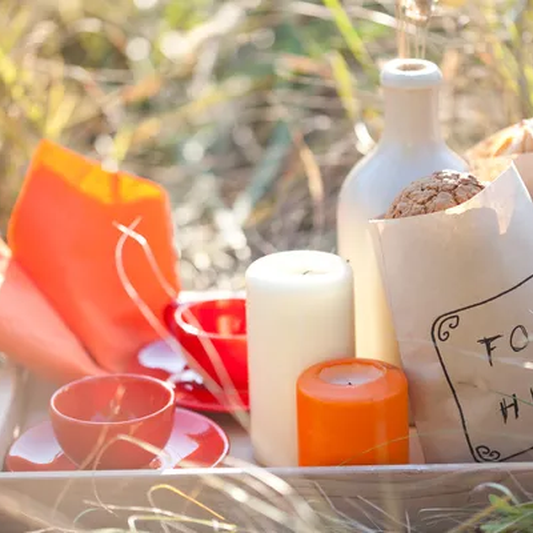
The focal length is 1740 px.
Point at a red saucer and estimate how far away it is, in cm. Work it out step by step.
Position in the image: (180, 448)
Edge pixels: (7, 456), (228, 440)
Size in pixels = √((228 - 7)² + (456 - 440)²) = 222 px
True size ≈ 14.5 cm
Distance from the camera = focal length × true size / size in pixels = 1740 × 14.5 / 222 = 113.6 cm
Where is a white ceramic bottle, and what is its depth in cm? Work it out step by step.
Position in the image: (383, 184)
Edge pixels: (356, 352), (417, 61)
Size in pixels = √((417 - 356)² + (352 - 61)²) = 297 px
True size ≈ 19.7 cm
Distance from the camera = focal length × true size / size in pixels = 1740 × 19.7 / 297 = 115.4 cm
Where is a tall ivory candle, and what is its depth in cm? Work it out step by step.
Position in the image: (292, 339)
Edge pixels: (263, 464), (311, 251)
Size in pixels = √((311 - 263)² + (464 - 251)²) = 218 px
True size ≈ 13.9 cm
Distance from the camera = focal length × true size / size in pixels = 1740 × 13.9 / 218 = 110.9 cm
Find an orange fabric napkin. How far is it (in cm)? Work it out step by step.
Position in the image: (88, 249)
Edge pixels: (45, 143), (139, 348)
Size in pixels = √((139 - 45)² + (348 - 143)²) = 226 px
True size ≈ 16.6 cm
Distance from the camera = focal length × true size / size in pixels = 1740 × 16.6 / 226 = 127.8 cm
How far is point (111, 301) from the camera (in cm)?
128.3
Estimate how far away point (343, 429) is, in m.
1.067
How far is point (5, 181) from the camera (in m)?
1.648
